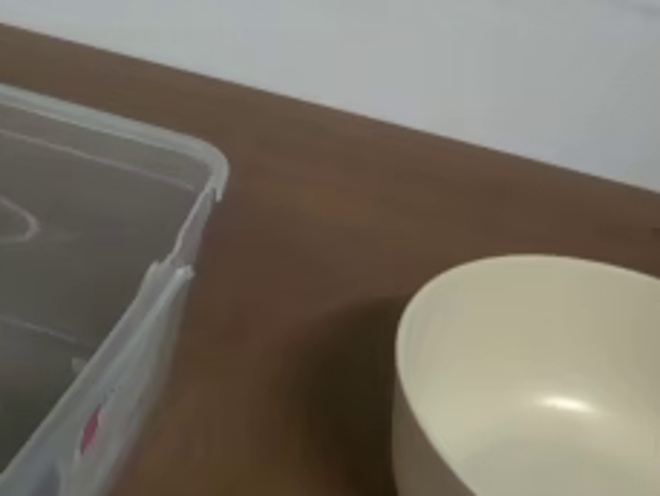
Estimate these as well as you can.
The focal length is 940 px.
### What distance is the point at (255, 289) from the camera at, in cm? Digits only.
44.1

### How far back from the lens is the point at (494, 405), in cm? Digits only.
38.4

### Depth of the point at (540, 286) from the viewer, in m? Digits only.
0.378

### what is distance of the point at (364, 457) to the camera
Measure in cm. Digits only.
36.4

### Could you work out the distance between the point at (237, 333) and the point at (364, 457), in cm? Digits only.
8.3

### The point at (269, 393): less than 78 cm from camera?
Yes.

